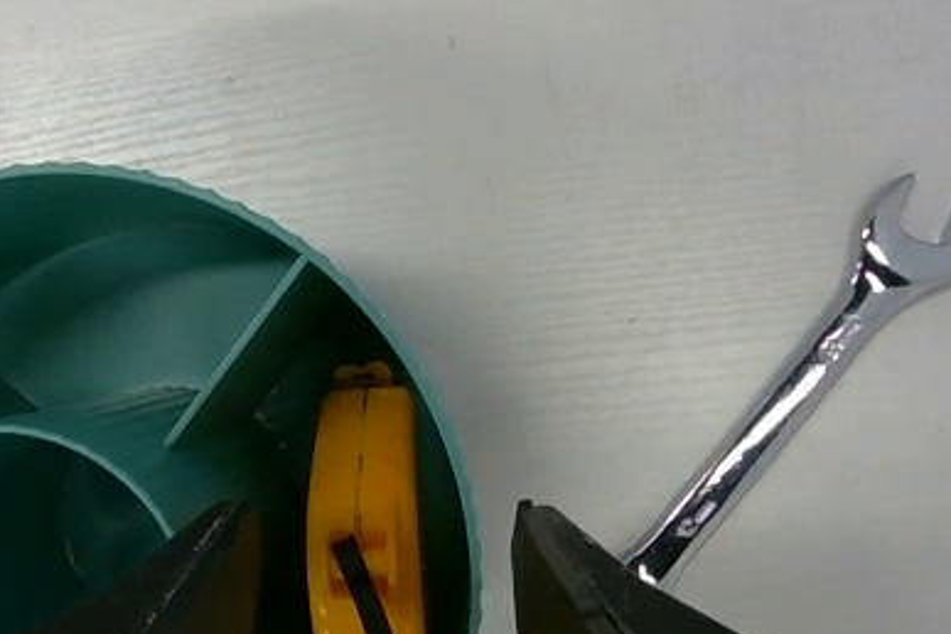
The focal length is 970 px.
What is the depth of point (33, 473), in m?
0.216
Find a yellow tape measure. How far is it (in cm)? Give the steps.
Pixel: (364, 460)
Edges: (307, 536), (418, 529)
Size in the image = sqrt((418 - 307)^2 + (536 - 529)^2) = 111 px
Actual size: about 2.0 cm
Depth = focal length * actual size / size in the image = 970 * 2.0 / 111 = 17.5 cm
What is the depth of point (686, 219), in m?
0.250
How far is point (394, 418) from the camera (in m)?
0.186
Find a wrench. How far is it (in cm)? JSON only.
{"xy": [898, 269], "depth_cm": 24.6}
